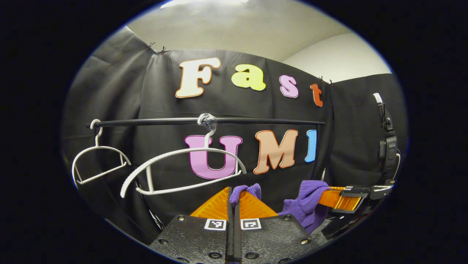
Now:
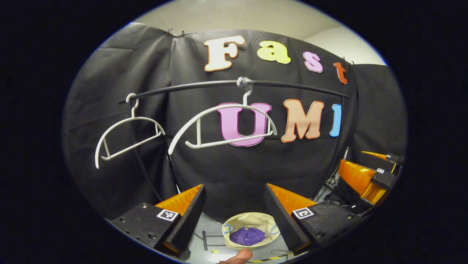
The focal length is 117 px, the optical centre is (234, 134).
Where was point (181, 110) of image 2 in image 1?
[148, 139]
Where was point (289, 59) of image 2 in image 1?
[263, 85]
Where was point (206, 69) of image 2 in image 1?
[177, 95]
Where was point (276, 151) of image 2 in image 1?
[249, 181]
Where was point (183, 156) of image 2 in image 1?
hidden
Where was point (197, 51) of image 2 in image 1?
[171, 73]
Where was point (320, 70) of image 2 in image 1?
[295, 95]
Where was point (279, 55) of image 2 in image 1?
[254, 80]
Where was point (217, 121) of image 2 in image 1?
[185, 154]
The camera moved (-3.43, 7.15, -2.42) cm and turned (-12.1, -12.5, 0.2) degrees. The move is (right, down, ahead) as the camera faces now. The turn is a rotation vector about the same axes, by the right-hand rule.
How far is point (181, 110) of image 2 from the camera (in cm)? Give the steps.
Match in image 1: (148, 139)
Lens distortion: too large to triangulate
Depth by eye ≈ 62.3 cm
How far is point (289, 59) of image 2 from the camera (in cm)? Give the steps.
Match in image 1: (263, 85)
Lens distortion: too large to triangulate
Depth by eye ≈ 55.2 cm
